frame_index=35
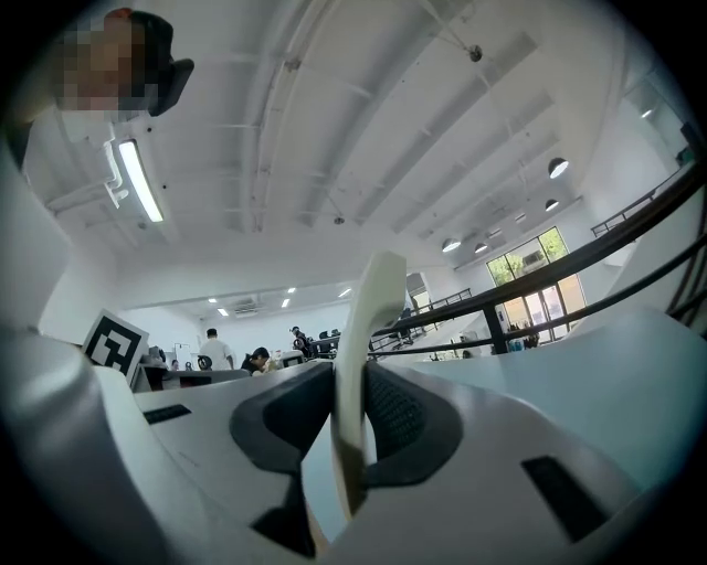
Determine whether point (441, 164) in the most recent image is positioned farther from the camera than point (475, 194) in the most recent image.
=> no
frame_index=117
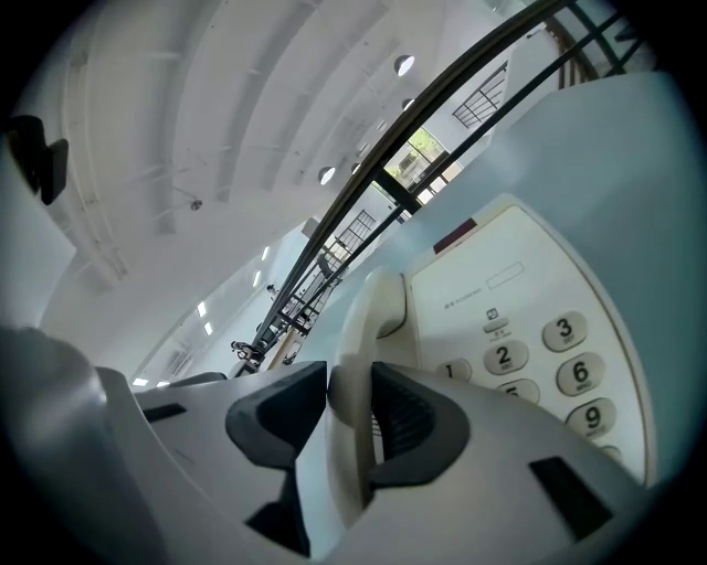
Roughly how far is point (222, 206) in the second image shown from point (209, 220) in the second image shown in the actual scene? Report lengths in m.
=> Looks like 0.49 m.
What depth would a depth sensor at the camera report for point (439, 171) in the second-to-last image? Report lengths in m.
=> Roughly 3.20 m.
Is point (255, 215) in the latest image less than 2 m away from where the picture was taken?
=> no
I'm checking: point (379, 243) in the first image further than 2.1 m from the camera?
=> yes
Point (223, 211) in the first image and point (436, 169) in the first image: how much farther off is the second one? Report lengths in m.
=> by 0.51 m
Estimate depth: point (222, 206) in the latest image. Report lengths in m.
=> 3.04 m or so.
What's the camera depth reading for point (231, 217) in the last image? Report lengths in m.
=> It's 3.23 m away.
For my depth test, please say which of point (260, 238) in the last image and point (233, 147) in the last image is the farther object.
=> Point (260, 238) in the last image is further.
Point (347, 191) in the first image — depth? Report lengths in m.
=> Roughly 3.37 m from the viewpoint.
